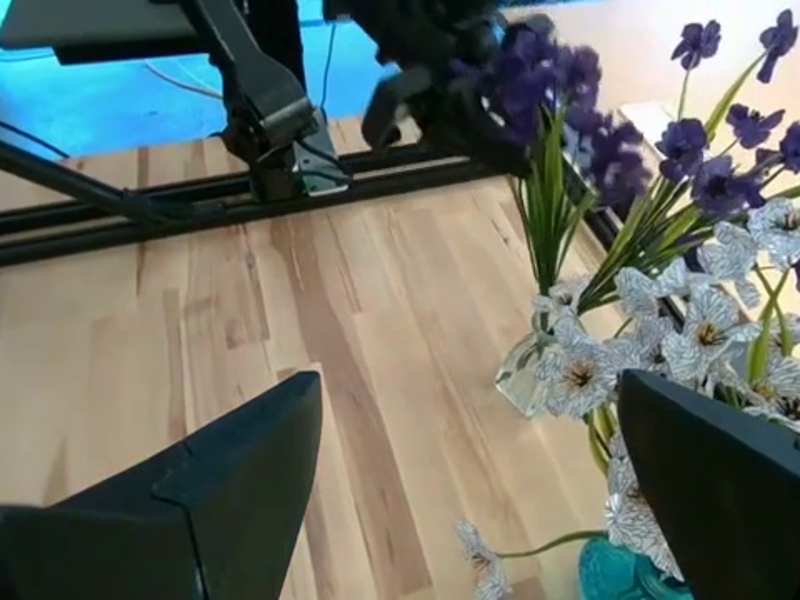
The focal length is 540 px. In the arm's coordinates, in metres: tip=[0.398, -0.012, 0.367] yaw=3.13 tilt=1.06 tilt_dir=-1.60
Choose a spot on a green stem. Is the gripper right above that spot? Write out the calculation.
Green stem: at (519, 555)
Where the gripper would land: below the image
Error right in the image ≈ 0.074 m
Error up in the image ≈ 0.070 m
Image right, in the arm's axes = (cos(yaw), sin(yaw)) = (cos(3.13), sin(3.13)) = (-1.000, 0.012)
Image up, in the arm's axes = (-sin(yaw), cos(yaw)) = (-0.012, -1.000)
Move = error right · image right + error up · image up = 0.074 · (-1.000, 0.012) + 0.070 · (-0.012, -1.000) = (-0.075, -0.069) m
Target = tip + move = (0.398, -0.012) + (-0.075, -0.069) = (0.323, -0.081) m
Length of the move = √((-0.075)² + (-0.069)²) = 0.102 m
Lined up (within 0.02 m)? 0.102 ≥ 0.02, so no
